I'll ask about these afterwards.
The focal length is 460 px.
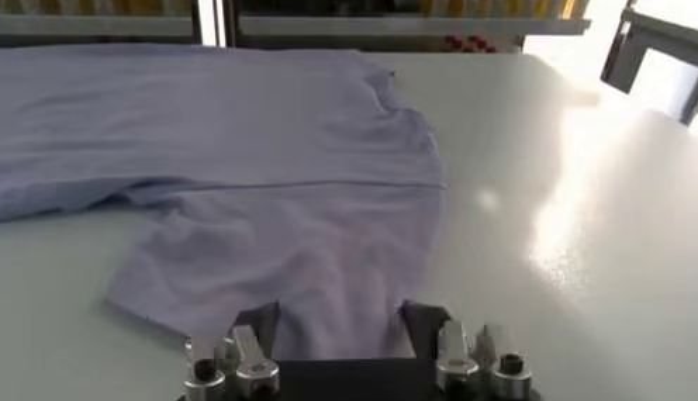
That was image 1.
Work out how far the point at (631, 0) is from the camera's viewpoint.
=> 107.5cm.
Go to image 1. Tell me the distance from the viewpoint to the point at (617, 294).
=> 23.9cm.
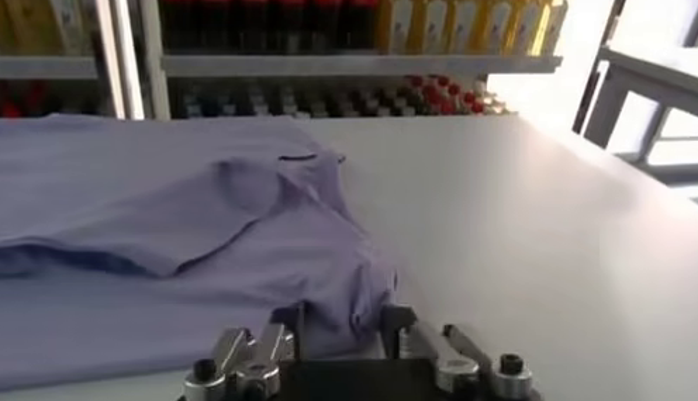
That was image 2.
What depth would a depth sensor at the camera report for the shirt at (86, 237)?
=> 23.8cm.
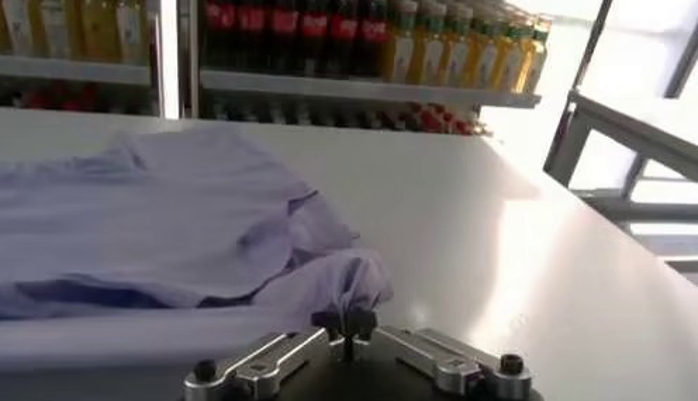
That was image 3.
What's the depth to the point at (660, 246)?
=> 220.9cm.
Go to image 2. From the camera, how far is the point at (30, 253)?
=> 22.9cm.
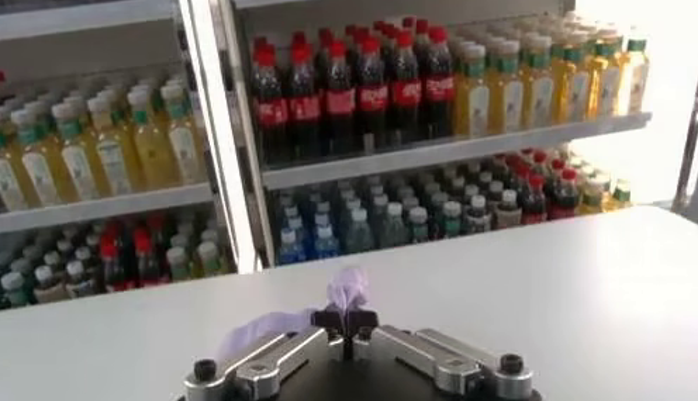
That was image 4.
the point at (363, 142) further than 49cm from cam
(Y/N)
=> Y.
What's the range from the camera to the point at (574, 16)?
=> 120.4cm.
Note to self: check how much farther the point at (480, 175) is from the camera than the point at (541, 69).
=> 20.7cm.
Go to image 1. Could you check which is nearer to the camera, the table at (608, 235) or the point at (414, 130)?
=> The table at (608, 235).
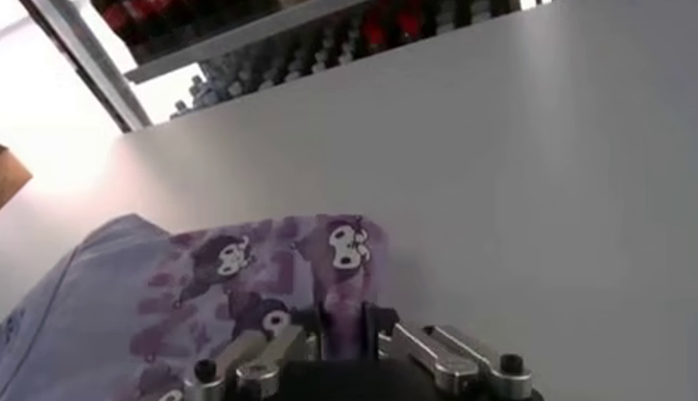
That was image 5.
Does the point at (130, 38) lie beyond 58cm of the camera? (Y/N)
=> Y.
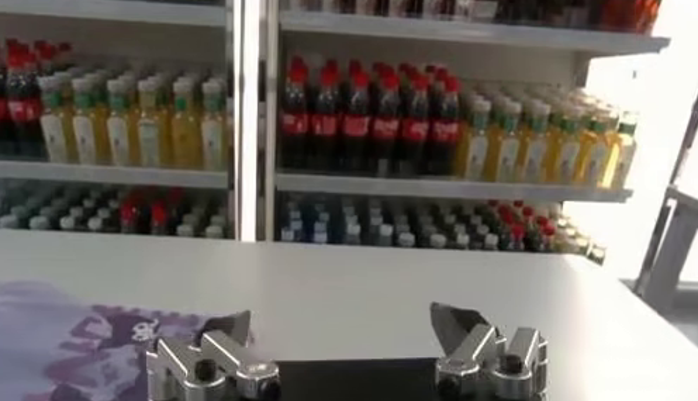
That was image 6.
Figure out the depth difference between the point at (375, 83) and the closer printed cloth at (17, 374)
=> 77.2cm.
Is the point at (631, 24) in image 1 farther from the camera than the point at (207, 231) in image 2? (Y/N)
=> Y.
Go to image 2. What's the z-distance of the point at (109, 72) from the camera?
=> 74.7cm.
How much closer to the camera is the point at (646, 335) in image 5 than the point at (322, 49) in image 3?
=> 93.5cm.
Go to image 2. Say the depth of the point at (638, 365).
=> 22.3cm.
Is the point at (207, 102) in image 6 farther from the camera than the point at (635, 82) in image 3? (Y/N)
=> N.
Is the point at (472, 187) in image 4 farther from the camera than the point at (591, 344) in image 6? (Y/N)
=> Y.
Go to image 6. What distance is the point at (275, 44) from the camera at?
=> 96.7cm.
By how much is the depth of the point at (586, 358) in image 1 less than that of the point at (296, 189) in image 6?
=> 87.5cm.
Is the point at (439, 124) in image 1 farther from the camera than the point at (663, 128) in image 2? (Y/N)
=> N.
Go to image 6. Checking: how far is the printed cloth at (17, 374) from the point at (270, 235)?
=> 76.4cm.
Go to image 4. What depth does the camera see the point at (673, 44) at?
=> 106.5cm.
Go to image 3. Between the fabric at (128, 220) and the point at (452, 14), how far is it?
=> 100.3cm.
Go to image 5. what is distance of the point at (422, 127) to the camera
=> 32.4cm.
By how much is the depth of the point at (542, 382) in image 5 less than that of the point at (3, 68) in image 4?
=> 94.9cm.
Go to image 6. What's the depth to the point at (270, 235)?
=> 108.7cm.
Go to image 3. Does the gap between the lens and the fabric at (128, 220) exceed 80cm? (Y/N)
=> N.
